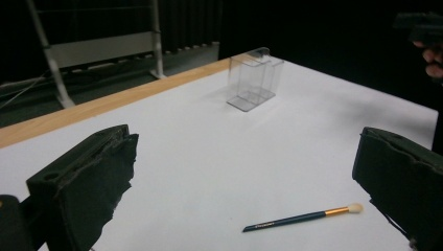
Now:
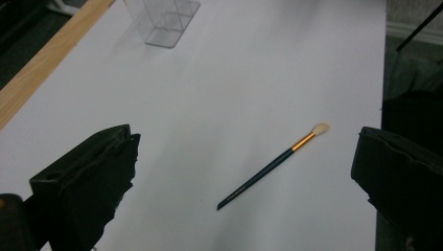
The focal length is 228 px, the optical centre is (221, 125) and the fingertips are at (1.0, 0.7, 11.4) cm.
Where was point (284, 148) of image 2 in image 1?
[318, 209]
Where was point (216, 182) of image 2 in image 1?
[248, 210]
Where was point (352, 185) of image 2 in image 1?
out of view
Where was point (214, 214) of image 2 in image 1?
[239, 234]
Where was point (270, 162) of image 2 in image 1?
[302, 214]
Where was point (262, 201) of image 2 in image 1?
[290, 241]
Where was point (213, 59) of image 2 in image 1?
[274, 129]
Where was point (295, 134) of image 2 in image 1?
[330, 203]
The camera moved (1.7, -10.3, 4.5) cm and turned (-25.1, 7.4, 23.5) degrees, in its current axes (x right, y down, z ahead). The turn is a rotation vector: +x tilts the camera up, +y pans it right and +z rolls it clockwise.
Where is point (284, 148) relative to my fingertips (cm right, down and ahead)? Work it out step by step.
Same point in image 1: (318, 209)
Lens distortion: small
Without the rotation = (318, 209) rotated by (25.1, -7.4, -23.5) degrees = (287, 71)
Disparity in y = 71 - 148 = -77 px
Pixels from centre = 71 - 125 = -54 px
Depth = (focal length × move down - pixels from centre × move ahead) / disparity = (228 × (-10.3) - (-54) × 4.5) / (-77) = (-2348.4 - (-243)) / (-77) = -2105.4 / (-77) = 27.3 cm
Right of the camera = (x - centre x) × depth / focal length = (284 - 221) × 27.3 / 228 = 7.5 cm
Down from the camera = (y - centre y) × depth / focal length = (148 - 125) × 27.3 / 228 = 2.8 cm
Offset = (right, down, depth) - fingertips = (7.5, 2.8, 27.3) - (1.0, 0.7, 11.4) = (6.5, 2.1, 15.9) cm
Would closing now pinch that exact spot? no
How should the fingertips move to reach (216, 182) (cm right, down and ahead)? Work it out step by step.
Same point in image 1: (248, 210)
Lens distortion: small
Without the rotation = (248, 210) rotated by (25.1, -7.4, -23.5) degrees = (228, 98)
Disparity in y = 98 - 182 = -84 px
Pixels from centre = 98 - 125 = -27 px
Depth = (focal length × move down - pixels from centre × move ahead) / disparity = (228 × (-10.3) - (-27) × 4.5) / (-84) = (-2348.4 - (-121.5)) / (-84) = -2226.9 / (-84) = 26.5 cm
Right of the camera = (x - centre x) × depth / focal length = (216 - 221) × 26.5 / 228 = -0.6 cm
Down from the camera = (y - centre y) × depth / focal length = (182 - 125) × 26.5 / 228 = 6.6 cm
Offset = (right, down, depth) - fingertips = (-0.6, 6.6, 26.5) - (1.0, 0.7, 11.4) = (-1.6, 5.9, 15.1) cm
Would closing now pinch that exact spot? no
